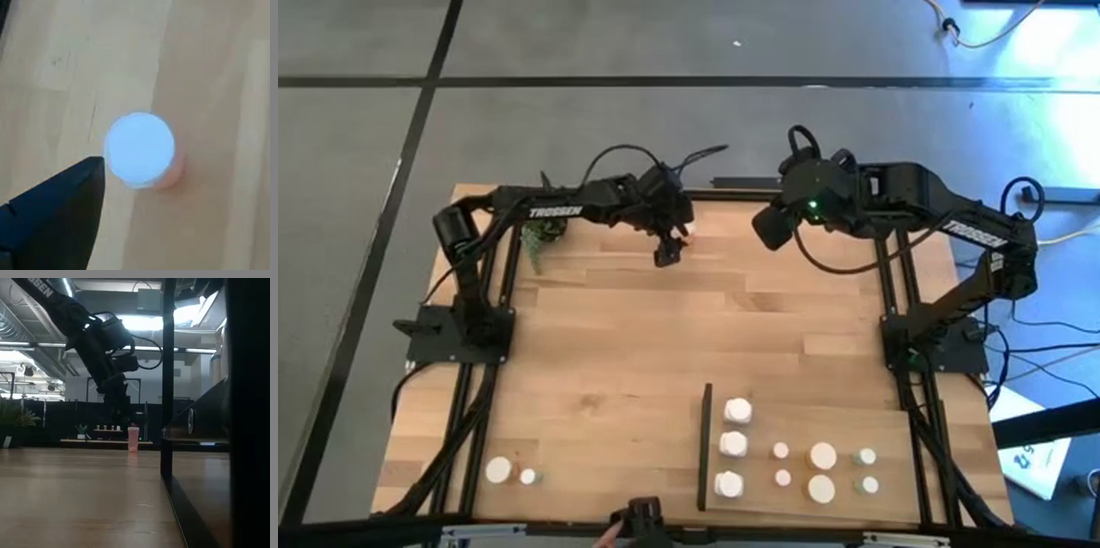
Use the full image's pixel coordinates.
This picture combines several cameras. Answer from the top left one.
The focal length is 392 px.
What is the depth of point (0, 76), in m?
0.23
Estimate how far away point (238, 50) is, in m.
0.21
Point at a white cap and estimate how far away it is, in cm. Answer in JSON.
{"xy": [141, 151], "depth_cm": 14.0}
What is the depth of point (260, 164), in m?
0.19
